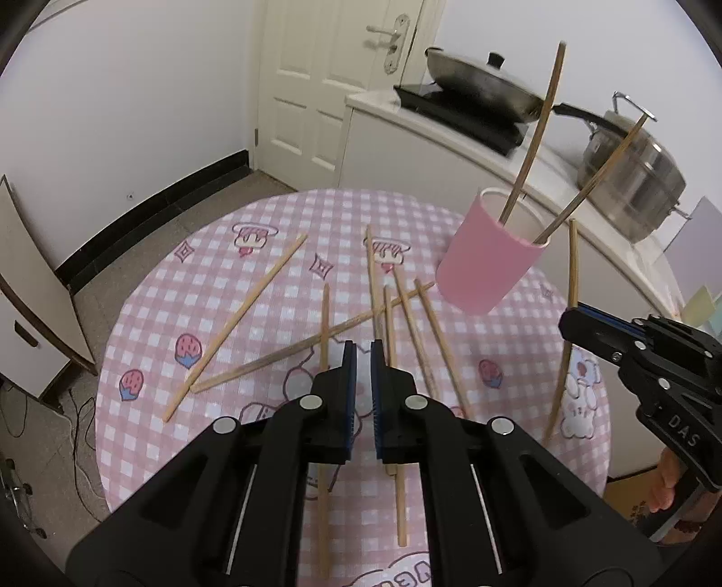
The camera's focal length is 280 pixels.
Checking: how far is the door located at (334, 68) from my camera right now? roughly 92.5 centimetres
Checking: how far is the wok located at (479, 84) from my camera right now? roughly 42.7 centimetres
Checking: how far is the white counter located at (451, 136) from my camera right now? roughly 44.9 centimetres
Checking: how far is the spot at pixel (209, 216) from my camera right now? roughly 127.6 centimetres
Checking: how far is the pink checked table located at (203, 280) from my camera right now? roughly 24.4 centimetres
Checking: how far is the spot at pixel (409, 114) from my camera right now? roughly 47.9 centimetres
